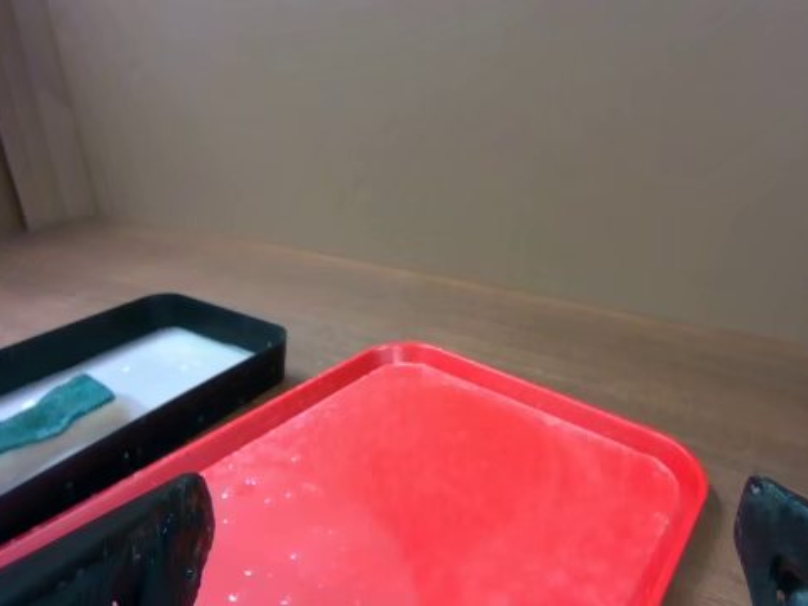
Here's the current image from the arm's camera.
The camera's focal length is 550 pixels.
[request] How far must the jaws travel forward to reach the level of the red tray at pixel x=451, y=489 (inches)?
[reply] Around 8.2 in.
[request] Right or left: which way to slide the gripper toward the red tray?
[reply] Left.
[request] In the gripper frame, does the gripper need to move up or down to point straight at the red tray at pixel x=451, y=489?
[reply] Down.
